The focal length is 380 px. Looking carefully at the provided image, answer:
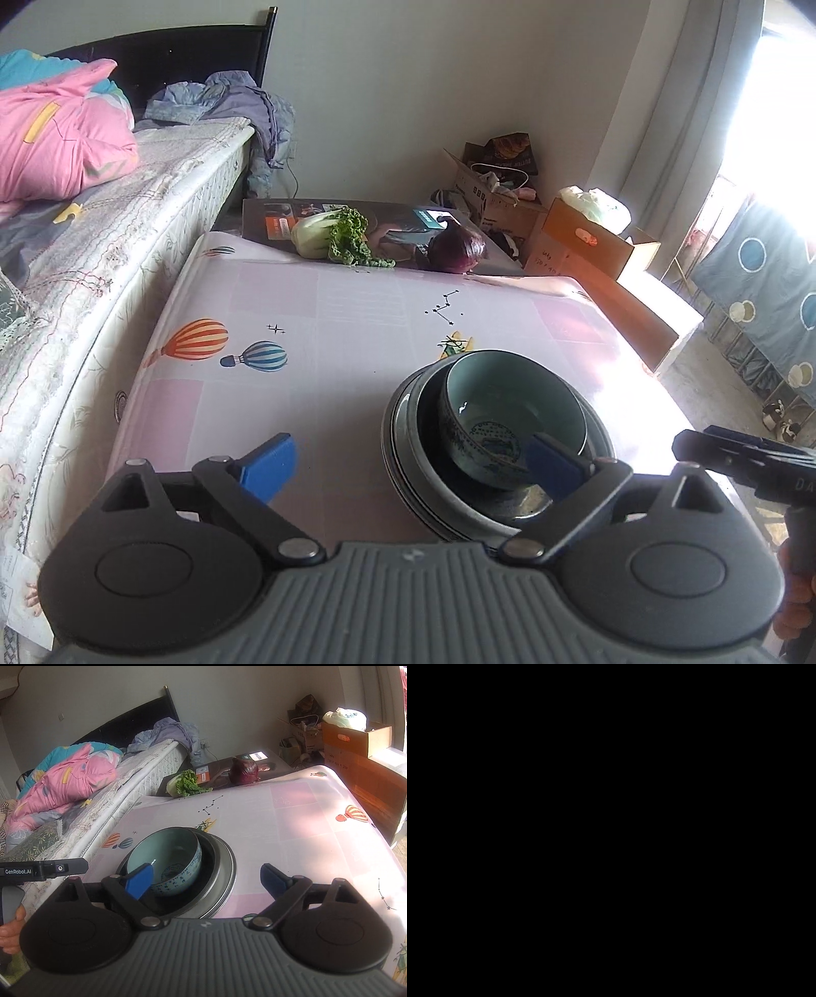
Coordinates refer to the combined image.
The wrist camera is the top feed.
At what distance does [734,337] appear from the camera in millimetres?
1771

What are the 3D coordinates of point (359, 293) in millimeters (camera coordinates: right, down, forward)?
(-60, -63, 448)

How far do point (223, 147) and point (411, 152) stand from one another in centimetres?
109.4

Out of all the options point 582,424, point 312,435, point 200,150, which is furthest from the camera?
point 200,150

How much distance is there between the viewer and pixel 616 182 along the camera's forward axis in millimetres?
1339

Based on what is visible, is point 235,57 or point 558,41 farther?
point 558,41

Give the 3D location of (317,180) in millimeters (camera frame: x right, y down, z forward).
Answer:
(-442, -800, 1663)

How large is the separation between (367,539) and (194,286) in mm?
346

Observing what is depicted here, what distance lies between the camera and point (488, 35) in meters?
1.31

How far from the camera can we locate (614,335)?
21.23 inches

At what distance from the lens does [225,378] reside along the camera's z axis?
303mm

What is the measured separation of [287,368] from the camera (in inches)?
13.10

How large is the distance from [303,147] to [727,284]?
2561mm

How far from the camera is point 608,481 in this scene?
79 mm

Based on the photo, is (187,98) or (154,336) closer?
(154,336)

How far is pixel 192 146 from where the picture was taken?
26.95 inches

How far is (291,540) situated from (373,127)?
183.6 cm

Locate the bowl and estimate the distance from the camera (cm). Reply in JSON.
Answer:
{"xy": [510, 409], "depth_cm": 30.5}
